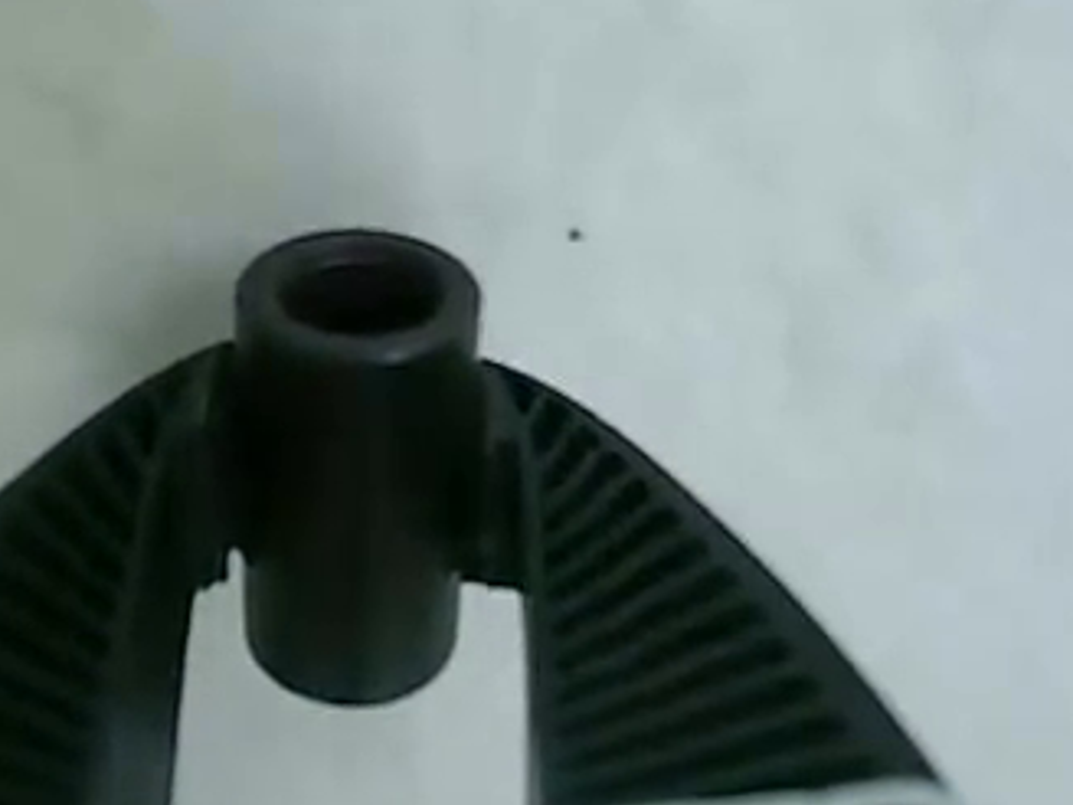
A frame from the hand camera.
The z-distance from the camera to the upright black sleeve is 0.120 metres.
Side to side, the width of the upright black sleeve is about 0.024 metres.
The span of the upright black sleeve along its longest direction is 0.042 metres.
